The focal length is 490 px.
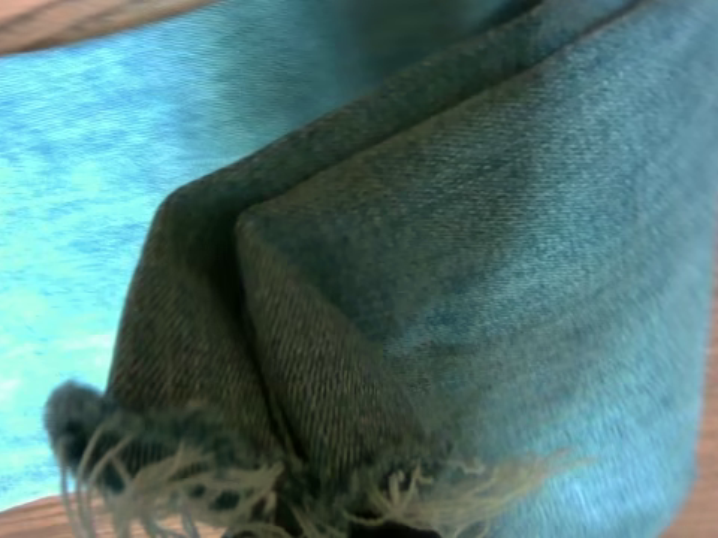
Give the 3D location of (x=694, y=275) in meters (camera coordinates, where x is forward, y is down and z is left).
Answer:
(0.161, 0.002, -0.108)

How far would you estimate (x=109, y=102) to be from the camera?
131 mm

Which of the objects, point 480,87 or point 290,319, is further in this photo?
point 480,87

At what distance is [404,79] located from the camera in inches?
4.82

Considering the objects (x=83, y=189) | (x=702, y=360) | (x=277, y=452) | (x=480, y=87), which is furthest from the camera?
(x=702, y=360)

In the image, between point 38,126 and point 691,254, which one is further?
point 691,254

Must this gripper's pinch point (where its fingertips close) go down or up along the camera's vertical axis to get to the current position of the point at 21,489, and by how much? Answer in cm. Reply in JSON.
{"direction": "down", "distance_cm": 8.2}

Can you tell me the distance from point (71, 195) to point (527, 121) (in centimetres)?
13.6

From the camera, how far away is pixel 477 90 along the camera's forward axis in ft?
0.405

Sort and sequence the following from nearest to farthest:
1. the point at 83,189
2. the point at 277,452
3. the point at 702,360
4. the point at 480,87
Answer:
the point at 277,452 < the point at 480,87 < the point at 83,189 < the point at 702,360

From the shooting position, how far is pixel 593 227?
0.139 metres

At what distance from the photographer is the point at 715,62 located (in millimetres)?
126

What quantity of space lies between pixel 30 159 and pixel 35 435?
0.149 metres

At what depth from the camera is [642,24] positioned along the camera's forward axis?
0.381 ft

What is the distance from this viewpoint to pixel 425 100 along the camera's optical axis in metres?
0.123

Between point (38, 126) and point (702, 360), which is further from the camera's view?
point (702, 360)

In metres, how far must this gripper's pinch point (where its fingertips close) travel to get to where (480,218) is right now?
0.071

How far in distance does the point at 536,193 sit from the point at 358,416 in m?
0.078

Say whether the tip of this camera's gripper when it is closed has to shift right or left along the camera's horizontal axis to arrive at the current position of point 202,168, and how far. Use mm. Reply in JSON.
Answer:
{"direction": "left", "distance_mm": 41}

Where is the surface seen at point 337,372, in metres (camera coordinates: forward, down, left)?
(0.093, 0.020, 0.004)

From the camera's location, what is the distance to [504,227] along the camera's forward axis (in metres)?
0.133

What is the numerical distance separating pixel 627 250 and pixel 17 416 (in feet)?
0.839

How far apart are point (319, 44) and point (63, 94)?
0.240ft

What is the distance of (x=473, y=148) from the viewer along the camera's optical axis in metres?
0.122

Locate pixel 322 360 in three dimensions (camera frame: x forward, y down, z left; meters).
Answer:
(0.094, 0.018, 0.007)

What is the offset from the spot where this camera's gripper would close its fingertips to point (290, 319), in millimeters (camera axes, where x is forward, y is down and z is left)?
(5, -24, 8)

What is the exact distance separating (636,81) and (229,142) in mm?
107
